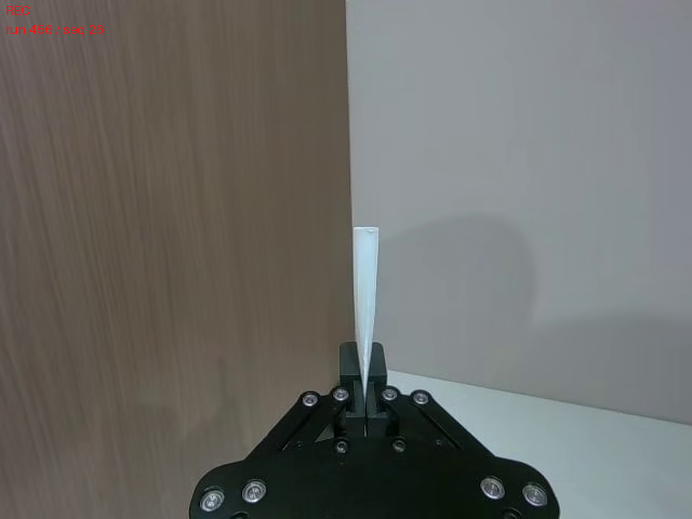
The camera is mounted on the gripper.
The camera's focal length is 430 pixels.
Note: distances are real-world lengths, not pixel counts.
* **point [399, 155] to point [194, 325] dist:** 14.7 inches
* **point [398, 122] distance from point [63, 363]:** 18.8 inches
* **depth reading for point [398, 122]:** 22.8 inches
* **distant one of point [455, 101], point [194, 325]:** point [455, 101]
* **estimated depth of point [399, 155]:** 23.4 inches
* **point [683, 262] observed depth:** 20.2 inches
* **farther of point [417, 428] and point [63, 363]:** point [63, 363]
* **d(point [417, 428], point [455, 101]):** 19.3 inches
